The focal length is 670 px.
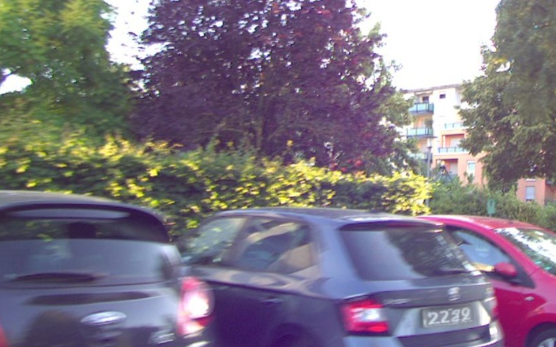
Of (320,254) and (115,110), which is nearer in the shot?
(320,254)

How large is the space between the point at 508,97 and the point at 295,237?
5547mm

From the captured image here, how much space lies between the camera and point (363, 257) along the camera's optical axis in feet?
13.7

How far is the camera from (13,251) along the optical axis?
3289 millimetres

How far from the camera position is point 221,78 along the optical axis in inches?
565

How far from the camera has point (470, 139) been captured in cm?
2385

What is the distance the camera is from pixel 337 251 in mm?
4307

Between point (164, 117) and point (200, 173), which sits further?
point (164, 117)

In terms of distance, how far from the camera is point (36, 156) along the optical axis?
355 inches

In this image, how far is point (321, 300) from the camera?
13.8 feet

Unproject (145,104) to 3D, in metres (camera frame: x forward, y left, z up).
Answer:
(13.85, 2.60, 1.30)

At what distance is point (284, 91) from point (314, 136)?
111cm

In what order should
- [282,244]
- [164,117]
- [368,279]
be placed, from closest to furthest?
[368,279] → [282,244] → [164,117]

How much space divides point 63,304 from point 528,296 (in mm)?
4326

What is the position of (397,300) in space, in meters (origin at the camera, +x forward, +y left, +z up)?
(3.99, -0.73, -0.74)

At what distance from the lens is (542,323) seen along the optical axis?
596 cm

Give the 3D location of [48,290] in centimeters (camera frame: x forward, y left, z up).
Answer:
(308, 102, -51)

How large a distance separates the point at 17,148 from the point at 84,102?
4059 mm

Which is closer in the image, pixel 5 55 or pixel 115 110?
pixel 5 55

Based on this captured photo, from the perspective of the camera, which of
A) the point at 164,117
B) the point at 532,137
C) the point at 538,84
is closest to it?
the point at 538,84

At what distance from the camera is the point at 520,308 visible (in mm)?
5924

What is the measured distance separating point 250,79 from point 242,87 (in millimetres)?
273

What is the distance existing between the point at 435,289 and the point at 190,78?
912 cm
